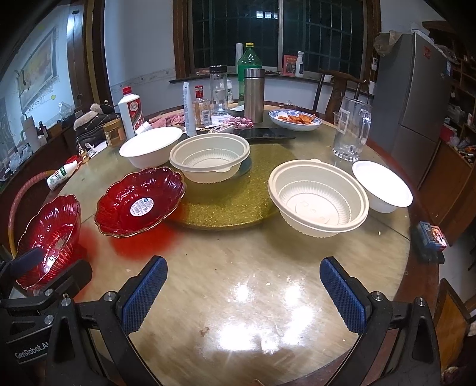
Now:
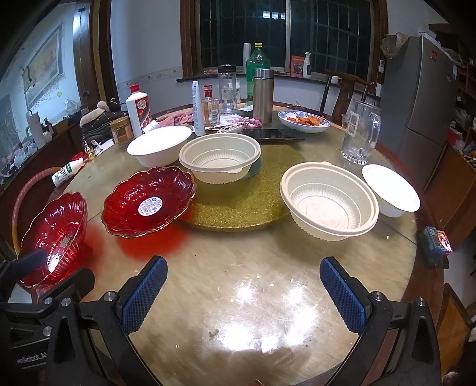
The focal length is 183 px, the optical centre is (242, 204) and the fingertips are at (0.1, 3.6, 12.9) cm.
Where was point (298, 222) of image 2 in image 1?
[287, 219]
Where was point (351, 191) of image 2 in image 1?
[341, 187]
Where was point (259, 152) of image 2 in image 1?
[248, 151]
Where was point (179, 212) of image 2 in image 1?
[169, 212]
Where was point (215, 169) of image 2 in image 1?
[205, 168]
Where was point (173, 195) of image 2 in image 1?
[164, 195]
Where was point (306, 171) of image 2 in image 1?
[294, 168]
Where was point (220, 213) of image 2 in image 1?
[210, 212]
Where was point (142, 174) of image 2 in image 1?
[134, 175]
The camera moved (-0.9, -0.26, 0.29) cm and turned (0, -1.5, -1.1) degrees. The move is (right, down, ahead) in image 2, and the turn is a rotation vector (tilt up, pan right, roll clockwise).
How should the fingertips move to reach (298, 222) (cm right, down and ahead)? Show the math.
In image 1: (287, 219)
Lens distortion: small
Without the rotation = (287, 219) rotated by (0, 1.5, 1.1) degrees = (292, 220)
Parallax in x = 292 - 298 = -6 px, too small to triangulate
Depth by eye ≈ 22.4 cm
Right of the camera ≈ 7.1 cm
Down from the camera ≈ 2.3 cm
From the fingertips = (right, down, depth) - fingertips = (7.1, 2.3, 22.4) - (0.1, 3.6, 12.9) = (7.0, -1.3, 9.5) cm
Between the fingers? no
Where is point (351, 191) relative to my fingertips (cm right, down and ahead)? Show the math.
In image 1: (341, 187)
Lens distortion: too large to triangulate
Depth by eye ≈ 26.1 cm
Right of the camera ≈ 17.8 cm
Down from the camera ≈ -2.1 cm
From the fingertips = (right, down, depth) - fingertips = (17.8, -2.1, 26.1) - (0.1, 3.6, 12.9) = (17.7, -5.7, 13.2) cm
Between the fingers? no
